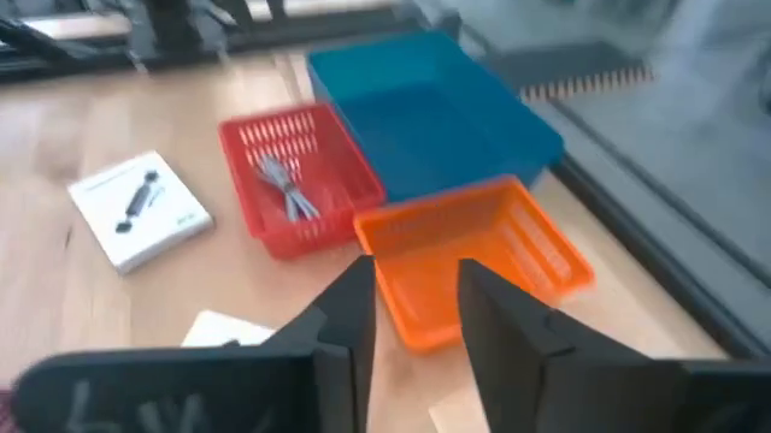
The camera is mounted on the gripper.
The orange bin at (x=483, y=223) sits 273 mm from the gripper's fingertips.
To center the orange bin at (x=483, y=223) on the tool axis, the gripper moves 82 mm to the right and 79 mm down.
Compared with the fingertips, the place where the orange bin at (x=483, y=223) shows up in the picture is higher.
